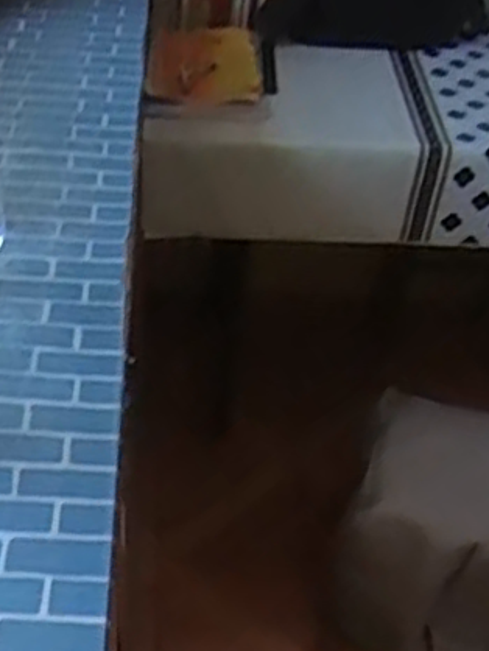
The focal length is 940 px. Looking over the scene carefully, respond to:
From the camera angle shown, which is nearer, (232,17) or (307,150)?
(307,150)

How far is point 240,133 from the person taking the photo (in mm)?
1618

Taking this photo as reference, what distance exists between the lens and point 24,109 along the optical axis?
3.912ft

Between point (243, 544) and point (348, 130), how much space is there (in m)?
0.887

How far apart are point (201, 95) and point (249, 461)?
0.788 m

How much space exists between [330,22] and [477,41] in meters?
0.257

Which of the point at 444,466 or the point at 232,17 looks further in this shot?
the point at 232,17

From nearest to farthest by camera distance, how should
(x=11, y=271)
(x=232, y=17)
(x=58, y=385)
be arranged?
1. (x=58, y=385)
2. (x=11, y=271)
3. (x=232, y=17)

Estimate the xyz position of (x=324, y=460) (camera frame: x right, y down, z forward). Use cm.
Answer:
(16.5, 27.8, 194.4)

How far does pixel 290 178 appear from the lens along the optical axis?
65.42 inches

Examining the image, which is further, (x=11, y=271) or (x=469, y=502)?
(x=469, y=502)

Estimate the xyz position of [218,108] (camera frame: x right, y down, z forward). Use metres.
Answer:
(-0.045, -0.347, 1.611)

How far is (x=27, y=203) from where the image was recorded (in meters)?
1.032

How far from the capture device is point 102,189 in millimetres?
1068

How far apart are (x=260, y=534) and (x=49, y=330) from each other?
4.088ft

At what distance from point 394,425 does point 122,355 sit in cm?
83.3

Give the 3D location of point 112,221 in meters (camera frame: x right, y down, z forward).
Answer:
(-0.140, -0.107, 1.017)

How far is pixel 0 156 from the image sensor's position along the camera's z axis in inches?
43.22

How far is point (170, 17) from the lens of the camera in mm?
1743

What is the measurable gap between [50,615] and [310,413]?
1.329m

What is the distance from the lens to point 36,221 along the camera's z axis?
1.005 m

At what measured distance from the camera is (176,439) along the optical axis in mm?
2080

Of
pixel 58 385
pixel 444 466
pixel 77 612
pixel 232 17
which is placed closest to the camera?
pixel 77 612
